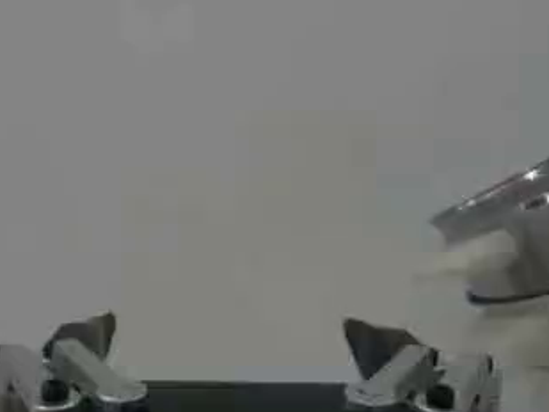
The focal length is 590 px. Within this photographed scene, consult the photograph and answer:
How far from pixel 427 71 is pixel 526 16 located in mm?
148

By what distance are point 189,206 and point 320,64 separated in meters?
0.234

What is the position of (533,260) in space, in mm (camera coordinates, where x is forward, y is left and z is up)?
(414, -170, -35)

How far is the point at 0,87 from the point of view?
66.7 centimetres

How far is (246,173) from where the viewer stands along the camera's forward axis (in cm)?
69.9

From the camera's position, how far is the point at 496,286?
1.472 feet

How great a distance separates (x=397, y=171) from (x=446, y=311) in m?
0.174

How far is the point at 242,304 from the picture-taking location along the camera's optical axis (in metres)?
0.700

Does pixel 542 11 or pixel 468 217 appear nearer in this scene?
pixel 468 217

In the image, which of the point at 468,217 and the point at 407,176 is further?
the point at 407,176

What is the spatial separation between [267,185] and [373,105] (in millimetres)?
162

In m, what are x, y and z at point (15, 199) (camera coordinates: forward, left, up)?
(0.671, 0.312, 0.007)

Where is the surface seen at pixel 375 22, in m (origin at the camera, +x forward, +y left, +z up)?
(0.730, -0.122, 0.226)

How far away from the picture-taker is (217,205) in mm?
695

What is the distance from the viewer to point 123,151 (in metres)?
0.683

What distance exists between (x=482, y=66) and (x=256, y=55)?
0.279 metres

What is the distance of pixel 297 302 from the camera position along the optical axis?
708 millimetres

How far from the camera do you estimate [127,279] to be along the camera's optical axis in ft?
2.242

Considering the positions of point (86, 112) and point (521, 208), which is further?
point (86, 112)

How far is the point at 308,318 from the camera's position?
0.708 metres

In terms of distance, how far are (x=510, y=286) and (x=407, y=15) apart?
1.374ft
